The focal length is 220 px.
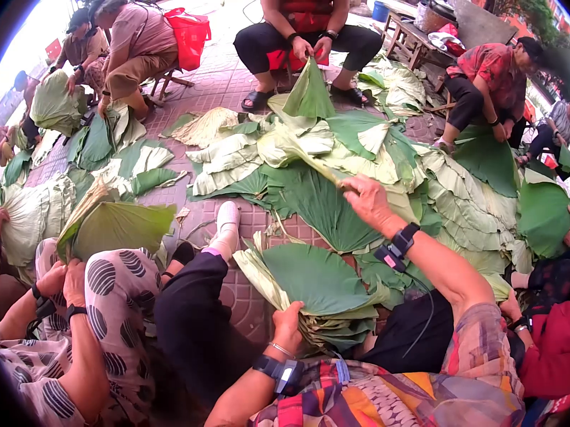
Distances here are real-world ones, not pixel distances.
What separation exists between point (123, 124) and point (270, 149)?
34.67 inches

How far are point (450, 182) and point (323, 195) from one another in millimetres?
509

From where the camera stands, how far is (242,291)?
67.6 centimetres

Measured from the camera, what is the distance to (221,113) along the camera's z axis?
937 mm

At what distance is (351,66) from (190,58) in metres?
0.871

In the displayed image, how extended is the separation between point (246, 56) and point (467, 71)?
1102 millimetres

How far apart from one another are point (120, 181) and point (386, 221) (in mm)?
1085

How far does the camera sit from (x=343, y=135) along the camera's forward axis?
76.5 centimetres

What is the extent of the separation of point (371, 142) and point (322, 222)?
13.72 inches

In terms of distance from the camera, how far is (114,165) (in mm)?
854

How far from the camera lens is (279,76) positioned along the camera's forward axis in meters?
1.157

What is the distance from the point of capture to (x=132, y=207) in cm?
54.5

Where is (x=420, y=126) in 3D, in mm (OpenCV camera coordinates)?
(769, -501, 1005)

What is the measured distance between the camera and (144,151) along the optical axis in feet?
2.874

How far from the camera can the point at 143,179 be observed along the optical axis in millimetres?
806

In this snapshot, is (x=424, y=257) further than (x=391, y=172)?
No

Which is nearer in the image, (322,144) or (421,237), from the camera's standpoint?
(421,237)

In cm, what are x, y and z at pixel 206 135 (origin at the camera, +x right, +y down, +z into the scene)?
(-36.8, -36.0, 92.7)

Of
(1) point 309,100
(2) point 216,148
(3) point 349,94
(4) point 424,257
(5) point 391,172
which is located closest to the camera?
(4) point 424,257

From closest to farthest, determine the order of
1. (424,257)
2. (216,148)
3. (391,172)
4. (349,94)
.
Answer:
(424,257)
(391,172)
(216,148)
(349,94)

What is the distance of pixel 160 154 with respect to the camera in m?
0.867

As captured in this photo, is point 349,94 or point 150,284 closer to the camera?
point 150,284

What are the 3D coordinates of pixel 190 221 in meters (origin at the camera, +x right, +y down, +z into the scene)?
(-0.359, 0.031, 0.777)
